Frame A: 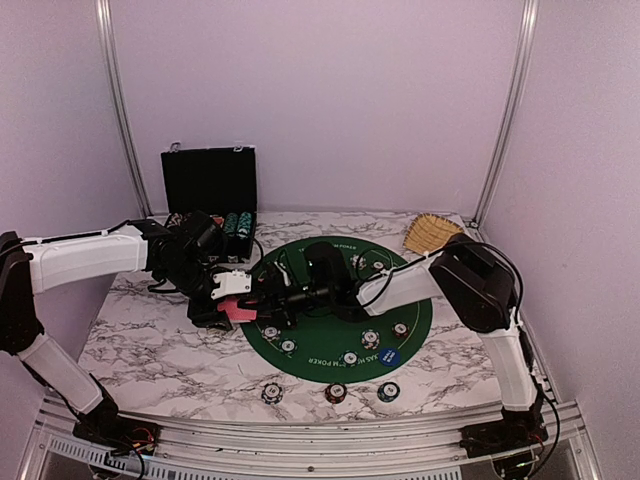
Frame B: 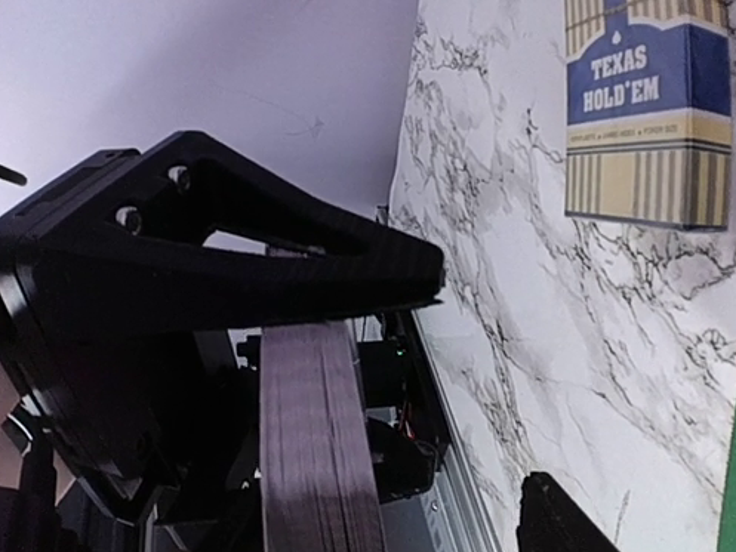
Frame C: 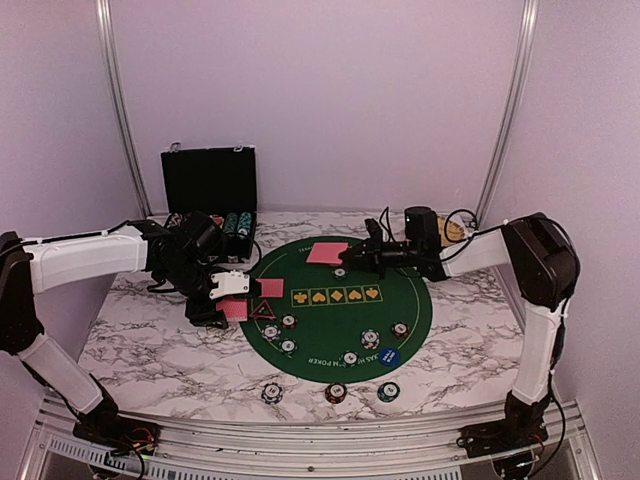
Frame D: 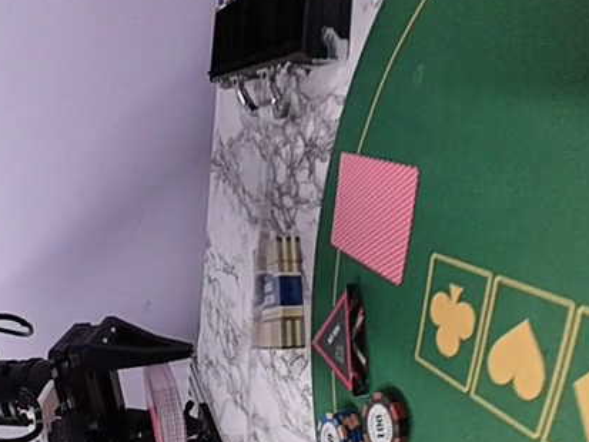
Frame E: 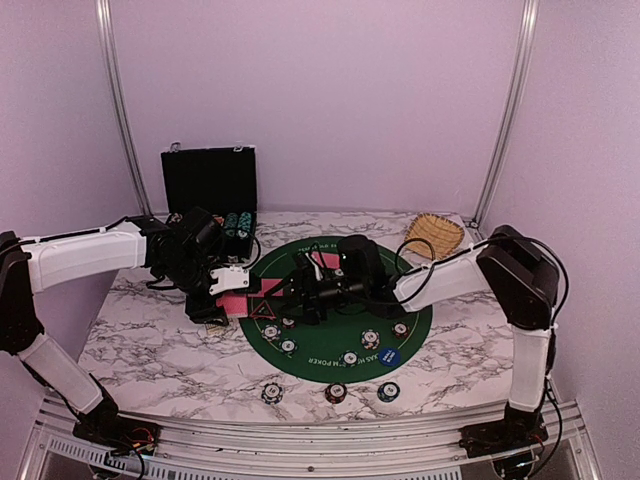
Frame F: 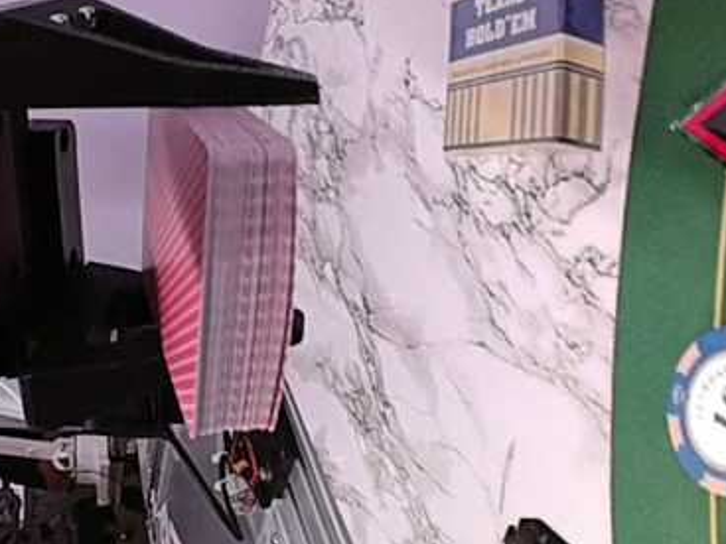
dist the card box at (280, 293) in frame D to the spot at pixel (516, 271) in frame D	22.4 centimetres
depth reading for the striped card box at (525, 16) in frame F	20.7 centimetres
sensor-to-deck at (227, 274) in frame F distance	12.3 centimetres
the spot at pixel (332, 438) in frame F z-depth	37.2 centimetres
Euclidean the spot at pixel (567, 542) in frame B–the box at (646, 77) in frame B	12.6 centimetres
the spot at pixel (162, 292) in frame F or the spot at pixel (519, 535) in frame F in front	the spot at pixel (519, 535) in frame F
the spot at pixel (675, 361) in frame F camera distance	17.3 centimetres
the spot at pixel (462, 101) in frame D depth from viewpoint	21.7 centimetres
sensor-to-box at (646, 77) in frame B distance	12.7 centimetres
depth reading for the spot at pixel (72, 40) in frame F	12.7 centimetres
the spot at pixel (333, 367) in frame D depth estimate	30.8 centimetres
